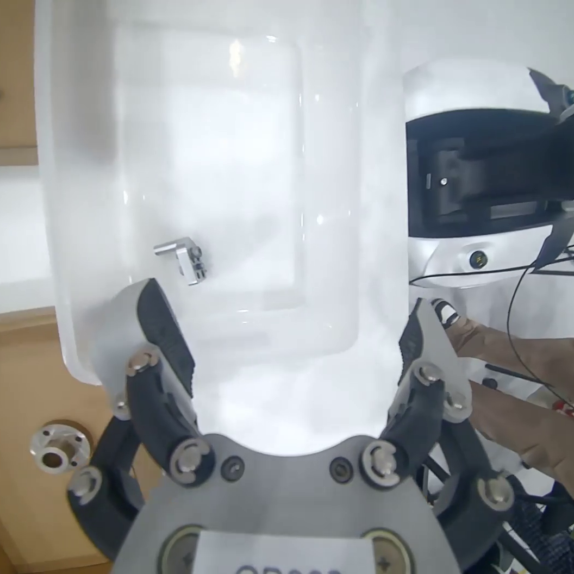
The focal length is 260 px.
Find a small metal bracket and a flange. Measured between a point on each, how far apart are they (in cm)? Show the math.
Small metal bracket: at (185, 260), depth ~ 23.2 cm
Flange: at (54, 449), depth ~ 23.7 cm
Offset in the image plane ~ 22.7 cm
Depth offset = 23.7 - 23.2 = 0.5 cm
Straight-line distance = sqrt(offset in the image plane**2 + depth offset**2) = sqrt(22.7**2 + 0.5**2) = 22.7 cm
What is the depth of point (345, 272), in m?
0.307
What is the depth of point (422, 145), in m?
0.649
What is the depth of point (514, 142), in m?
0.589
